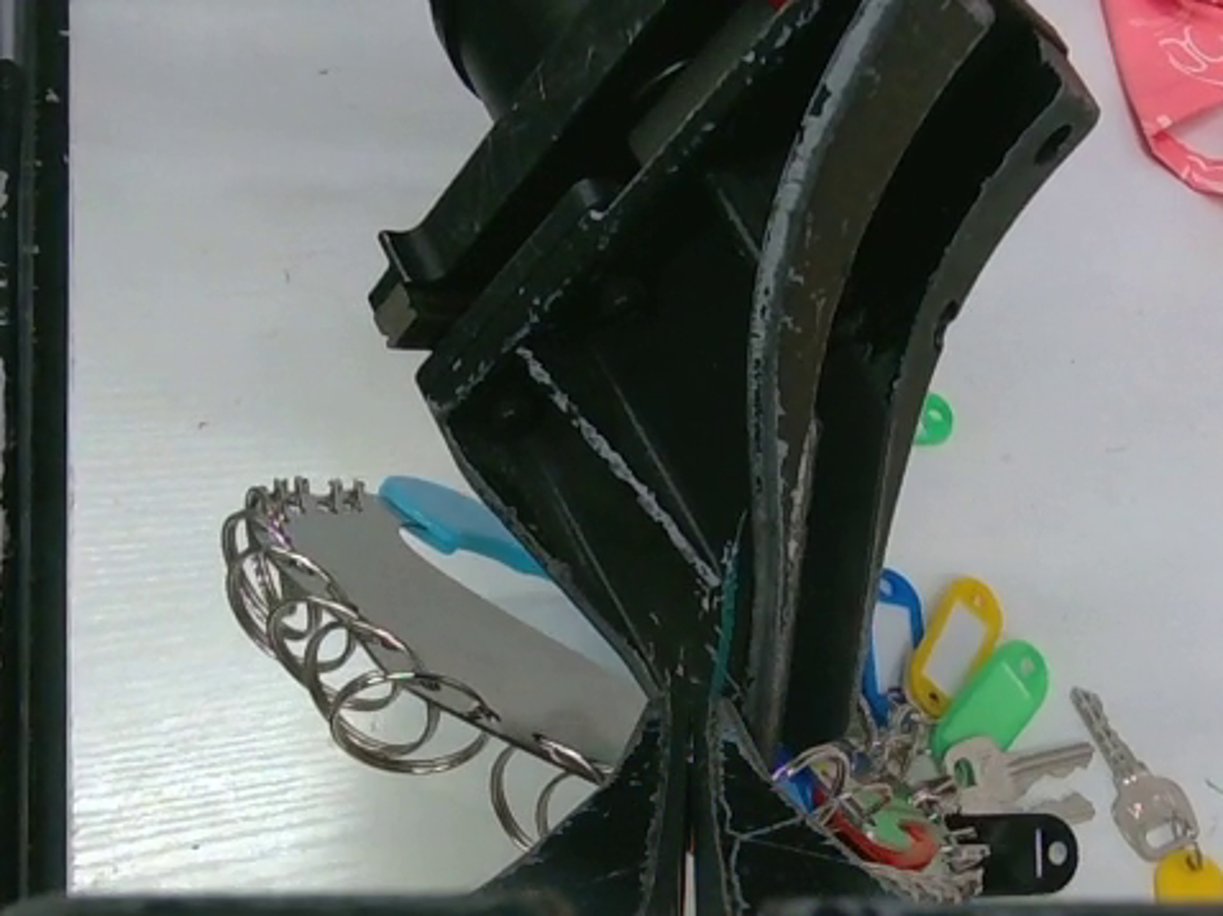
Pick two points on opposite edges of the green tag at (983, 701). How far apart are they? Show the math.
Actual span ≈ 2.1 cm
Edge pixels: (964, 685), (1019, 731)
Apparent span = √((1019 − 964)² + (731 − 685)²) = 72 px
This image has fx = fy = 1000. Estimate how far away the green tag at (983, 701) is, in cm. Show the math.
Depth = focal length × actual span ÷ apparent span = 1000 × 2.1 ÷ 72 = 29.2 cm
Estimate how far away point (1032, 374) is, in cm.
35.6
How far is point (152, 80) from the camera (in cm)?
32.2
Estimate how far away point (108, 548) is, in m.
0.25
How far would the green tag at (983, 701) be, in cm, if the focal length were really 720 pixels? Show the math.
Depth = focal length × actual span ÷ apparent span = 720 × 2.1 ÷ 72 = 21.0 cm
